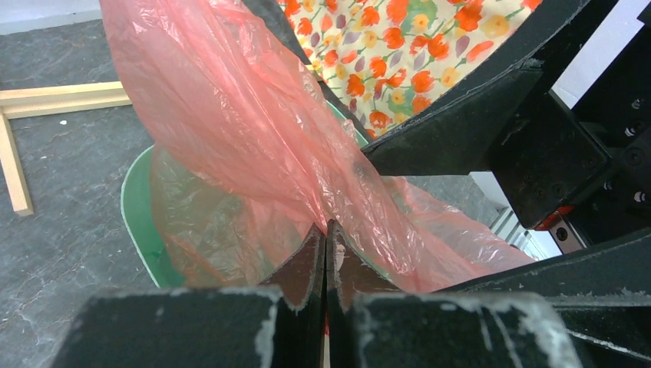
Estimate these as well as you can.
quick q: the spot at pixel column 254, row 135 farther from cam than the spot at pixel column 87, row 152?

no

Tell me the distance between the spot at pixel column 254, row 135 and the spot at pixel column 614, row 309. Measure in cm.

The distance separating the spot at pixel column 254, row 135 and the spot at pixel column 614, row 309 is roughly 12.5 cm.

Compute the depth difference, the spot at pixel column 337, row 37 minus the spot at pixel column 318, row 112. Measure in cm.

Seen from the camera, the spot at pixel column 337, row 37 lies further off than the spot at pixel column 318, row 112 by about 42.3 cm.

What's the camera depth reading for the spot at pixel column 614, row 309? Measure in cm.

The camera depth at the spot at pixel column 614, row 309 is 8.3 cm.

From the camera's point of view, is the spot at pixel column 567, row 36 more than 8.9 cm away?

yes

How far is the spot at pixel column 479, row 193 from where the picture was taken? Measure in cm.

Seen from the camera, the spot at pixel column 479, row 193 lies at a depth of 77.2 cm.

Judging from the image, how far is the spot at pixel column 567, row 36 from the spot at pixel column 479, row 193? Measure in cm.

The Euclidean distance from the spot at pixel column 567, row 36 to the spot at pixel column 479, row 193 measures 70.5 cm.

